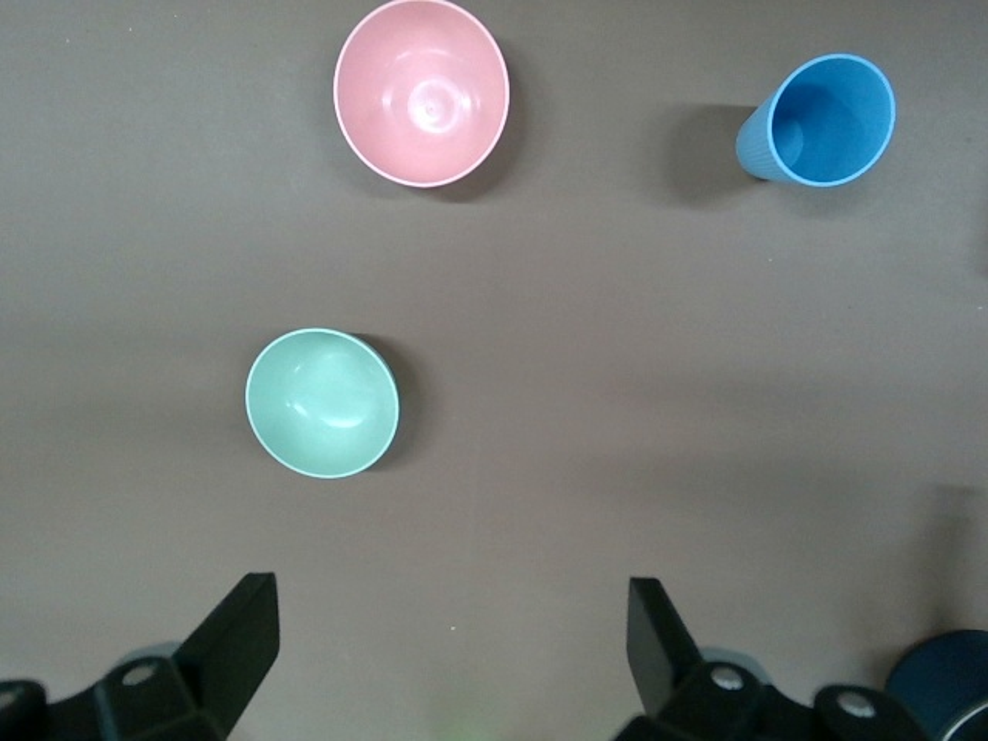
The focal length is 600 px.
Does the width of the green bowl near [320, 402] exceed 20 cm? No.
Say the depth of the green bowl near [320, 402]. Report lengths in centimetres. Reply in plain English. The depth of the green bowl near [320, 402] is 56.7 cm.
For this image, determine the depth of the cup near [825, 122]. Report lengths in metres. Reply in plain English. The estimated depth of the cup near [825, 122] from the camera is 0.458 m.
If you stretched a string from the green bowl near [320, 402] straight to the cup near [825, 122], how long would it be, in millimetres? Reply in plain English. A straight line from the green bowl near [320, 402] to the cup near [825, 122] would be 489 mm long.
